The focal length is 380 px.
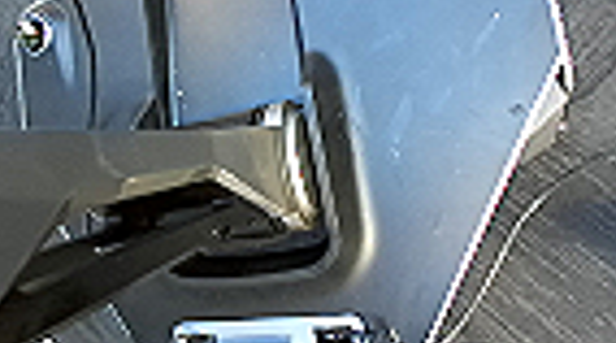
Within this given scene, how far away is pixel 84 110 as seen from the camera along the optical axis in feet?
1.63

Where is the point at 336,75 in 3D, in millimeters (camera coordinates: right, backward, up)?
(29, -407, 101)

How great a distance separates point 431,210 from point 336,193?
97mm

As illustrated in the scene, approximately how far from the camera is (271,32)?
1.502 ft

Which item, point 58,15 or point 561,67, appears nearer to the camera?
point 561,67

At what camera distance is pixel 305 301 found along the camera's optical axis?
0.42m

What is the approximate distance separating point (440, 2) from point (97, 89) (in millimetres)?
429

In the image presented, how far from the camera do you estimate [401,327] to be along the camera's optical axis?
395mm

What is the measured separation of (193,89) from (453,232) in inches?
13.84

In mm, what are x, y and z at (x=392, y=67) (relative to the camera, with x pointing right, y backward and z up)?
(86, -395, 106)

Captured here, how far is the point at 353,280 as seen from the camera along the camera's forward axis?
404mm

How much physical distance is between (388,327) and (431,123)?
214mm

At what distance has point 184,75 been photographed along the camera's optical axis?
48.9 centimetres

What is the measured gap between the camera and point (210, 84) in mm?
478

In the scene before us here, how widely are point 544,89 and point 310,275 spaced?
0.29 metres

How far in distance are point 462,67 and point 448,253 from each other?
0.18m

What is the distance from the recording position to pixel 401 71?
39.3 cm

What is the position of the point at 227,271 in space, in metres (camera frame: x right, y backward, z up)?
(-0.092, -0.428, -0.115)

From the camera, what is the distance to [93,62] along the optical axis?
0.49 metres
